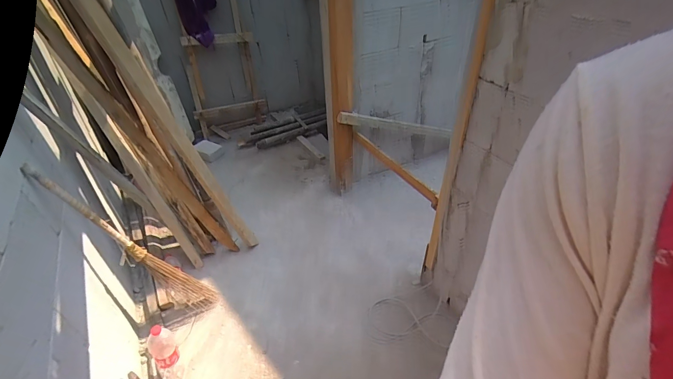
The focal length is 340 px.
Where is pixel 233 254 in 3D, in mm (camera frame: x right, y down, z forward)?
(-565, 357, 1866)

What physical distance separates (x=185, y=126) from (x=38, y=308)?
2.082 metres

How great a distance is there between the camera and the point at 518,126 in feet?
3.005

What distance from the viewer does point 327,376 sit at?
1.266 metres

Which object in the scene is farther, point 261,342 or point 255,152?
point 255,152

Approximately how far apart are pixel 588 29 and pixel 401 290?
1.248 meters

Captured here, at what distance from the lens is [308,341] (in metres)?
1.426

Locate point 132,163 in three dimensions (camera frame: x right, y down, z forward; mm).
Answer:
(-948, -120, 1579)

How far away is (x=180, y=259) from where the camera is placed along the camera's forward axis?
1.811 meters

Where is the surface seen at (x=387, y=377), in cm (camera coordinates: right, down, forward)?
(19.1, 70.1, 126.5)

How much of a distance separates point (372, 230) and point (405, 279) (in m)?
0.368

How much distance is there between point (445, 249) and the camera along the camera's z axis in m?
1.359

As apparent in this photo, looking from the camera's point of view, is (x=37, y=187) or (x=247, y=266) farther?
(x=247, y=266)

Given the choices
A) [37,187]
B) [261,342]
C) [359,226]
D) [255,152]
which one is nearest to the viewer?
[37,187]

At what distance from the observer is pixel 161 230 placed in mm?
2022

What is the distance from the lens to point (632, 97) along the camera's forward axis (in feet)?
0.525

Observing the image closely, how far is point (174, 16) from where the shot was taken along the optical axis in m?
2.403

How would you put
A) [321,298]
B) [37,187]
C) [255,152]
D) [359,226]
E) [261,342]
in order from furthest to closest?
[255,152] → [359,226] → [321,298] → [261,342] → [37,187]

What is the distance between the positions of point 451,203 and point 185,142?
1.106 meters

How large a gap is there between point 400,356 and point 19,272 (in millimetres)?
1230

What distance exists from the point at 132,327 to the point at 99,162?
2.319 feet

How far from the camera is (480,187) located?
3.695 ft
